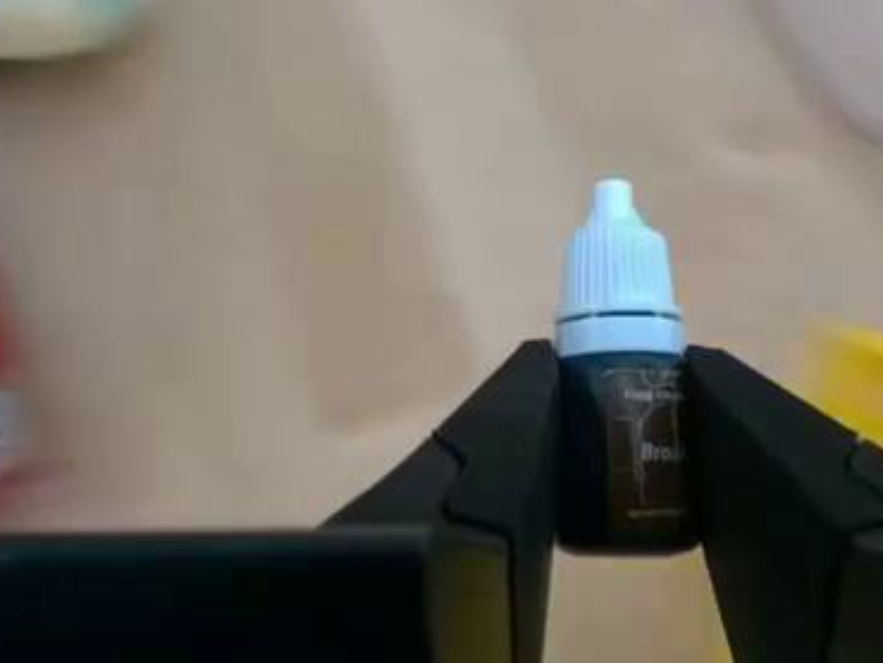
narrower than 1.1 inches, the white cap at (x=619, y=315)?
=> Yes.
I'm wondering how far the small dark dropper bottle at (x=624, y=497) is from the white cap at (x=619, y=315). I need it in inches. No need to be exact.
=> About 1 inch.
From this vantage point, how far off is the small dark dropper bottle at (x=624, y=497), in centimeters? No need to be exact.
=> I'd estimate 9 centimeters.
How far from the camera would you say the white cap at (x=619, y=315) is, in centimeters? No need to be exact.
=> Close to 10 centimeters.
